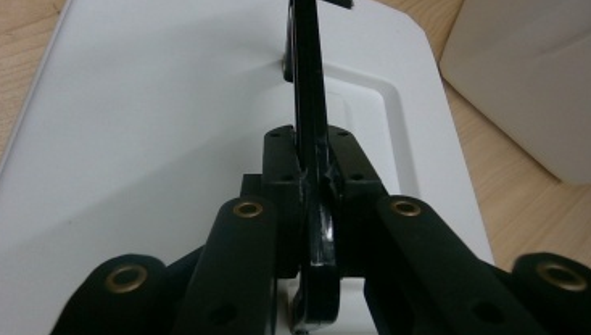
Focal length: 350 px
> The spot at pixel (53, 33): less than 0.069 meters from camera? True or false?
false
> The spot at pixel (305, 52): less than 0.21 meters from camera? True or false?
true
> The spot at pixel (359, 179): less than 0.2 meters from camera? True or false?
true
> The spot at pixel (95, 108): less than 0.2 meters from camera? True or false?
true
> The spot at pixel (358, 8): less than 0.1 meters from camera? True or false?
false
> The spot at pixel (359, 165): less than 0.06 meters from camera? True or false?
false
